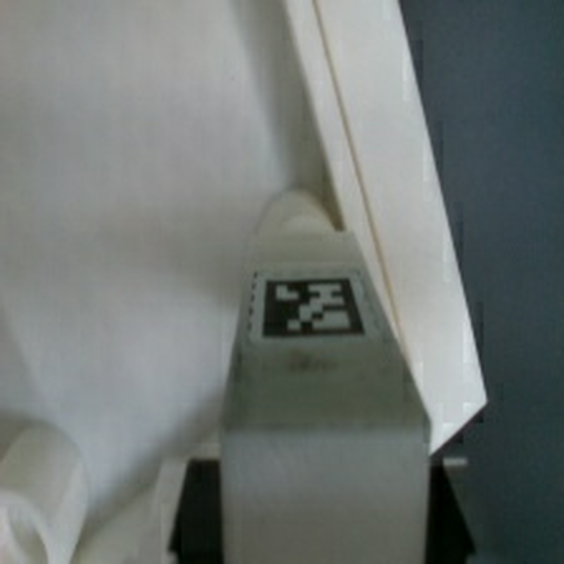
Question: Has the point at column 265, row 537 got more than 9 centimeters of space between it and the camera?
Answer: No.

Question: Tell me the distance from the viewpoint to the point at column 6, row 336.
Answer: Around 14.9 centimeters.

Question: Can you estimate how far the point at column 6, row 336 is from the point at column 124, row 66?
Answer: Around 7.4 centimeters.

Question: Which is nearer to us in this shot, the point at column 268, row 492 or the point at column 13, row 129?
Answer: The point at column 268, row 492.

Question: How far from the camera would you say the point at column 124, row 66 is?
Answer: Around 13.5 centimeters.

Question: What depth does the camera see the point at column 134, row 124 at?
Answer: Around 13.8 centimeters.

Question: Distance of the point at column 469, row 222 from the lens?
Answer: Around 15.1 centimeters.

